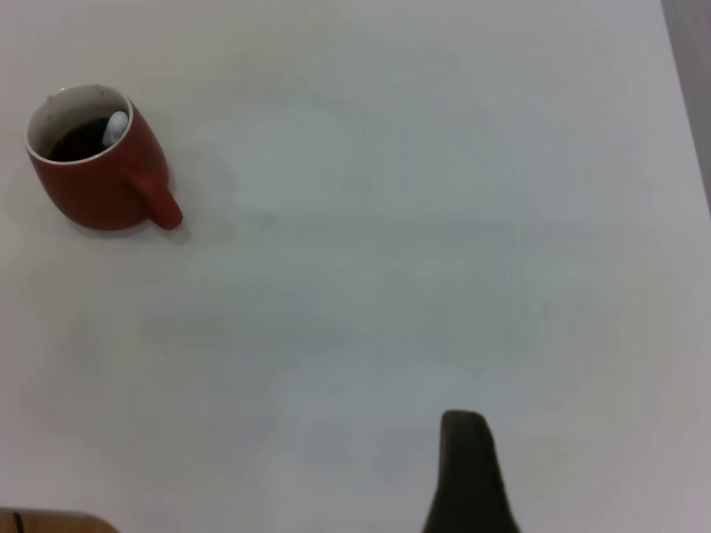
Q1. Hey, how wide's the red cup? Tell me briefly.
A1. Around 9.2 cm, I'd say.

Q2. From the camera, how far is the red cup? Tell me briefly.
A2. It's about 53.2 cm away.

